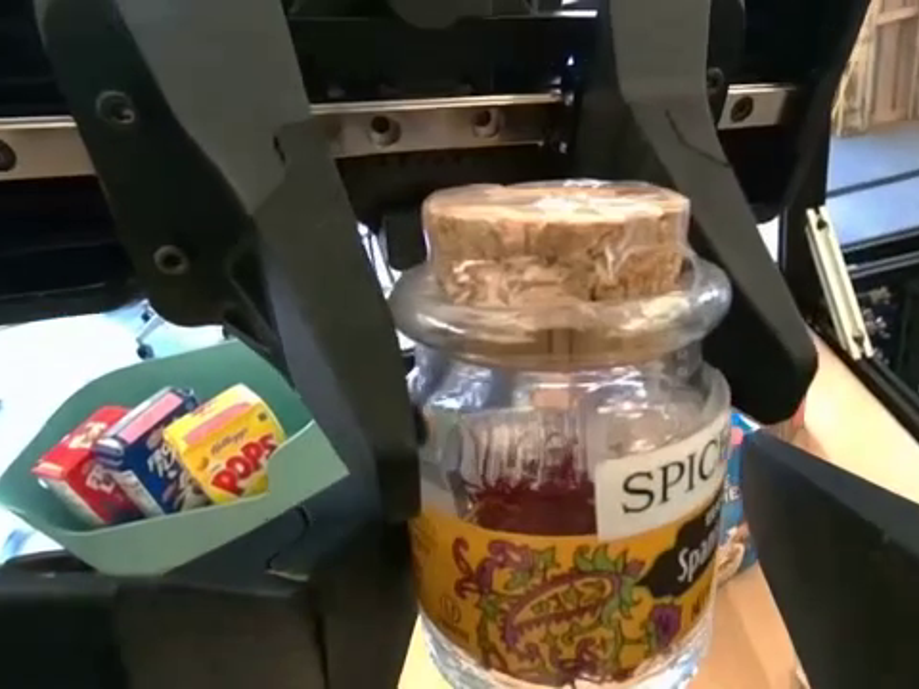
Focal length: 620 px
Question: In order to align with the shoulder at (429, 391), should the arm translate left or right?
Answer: Left.

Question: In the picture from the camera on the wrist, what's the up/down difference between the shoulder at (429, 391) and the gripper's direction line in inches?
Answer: 1.1 in up.

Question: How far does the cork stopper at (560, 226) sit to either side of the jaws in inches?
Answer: 0.3 in left.

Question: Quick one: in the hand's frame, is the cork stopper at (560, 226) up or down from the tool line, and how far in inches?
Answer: 1.8 in up.

